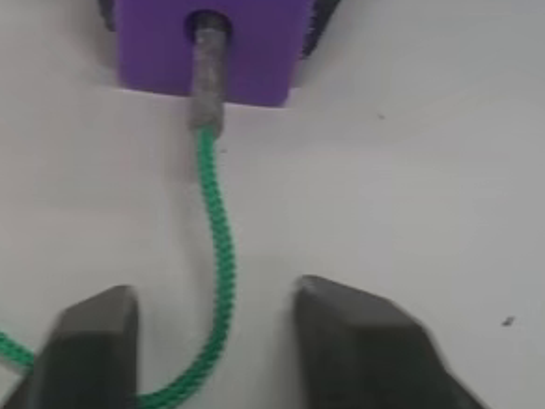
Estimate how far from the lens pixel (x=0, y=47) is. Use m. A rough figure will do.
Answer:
0.13 metres
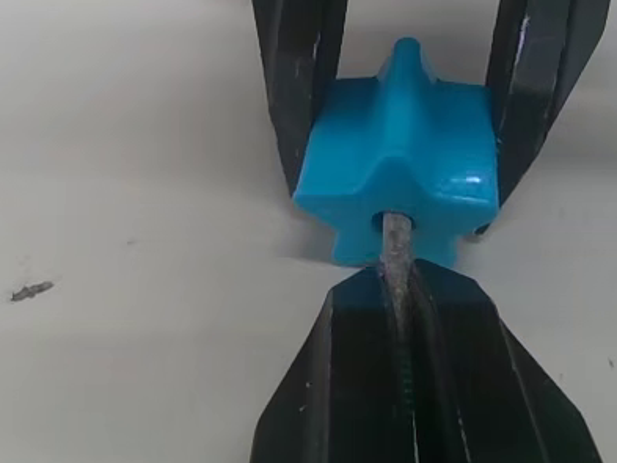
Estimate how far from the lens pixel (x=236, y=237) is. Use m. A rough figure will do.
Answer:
0.13 metres
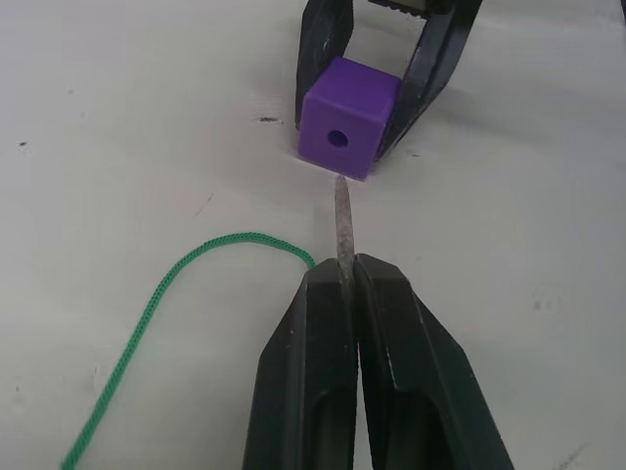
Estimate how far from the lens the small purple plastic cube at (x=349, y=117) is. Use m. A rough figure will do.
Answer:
0.14 metres
